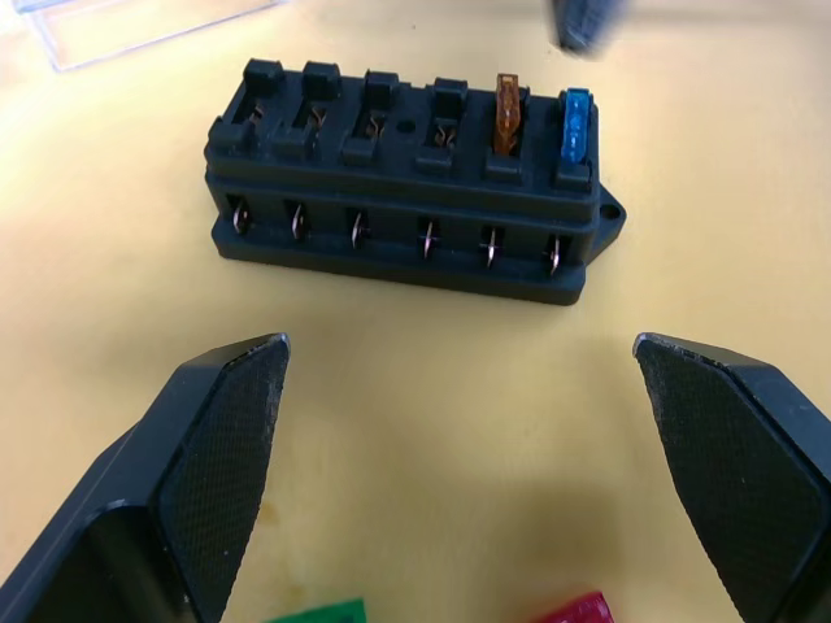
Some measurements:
[request] What is the distance between the blue fuse at pixel (578, 97) and the black fuse box at pixel (370, 175), measured point to point?
a: 8.3 centimeters
b: 4.9 centimeters
[reply] b
[request] I'd like to know the width of the black fuse box.
a: 10.4 centimeters
b: 4.8 centimeters
[reply] b
[request] What is the true length of the black fuse box, not its size in pixels?
a: 19.8 centimeters
b: 10.1 centimeters
[reply] b
[request] Report the depth value at the blue fuse at pixel (578, 97).
a: 11.2 centimeters
b: 17.5 centimeters
c: 27.5 centimeters
d: 43.2 centimeters
[reply] a
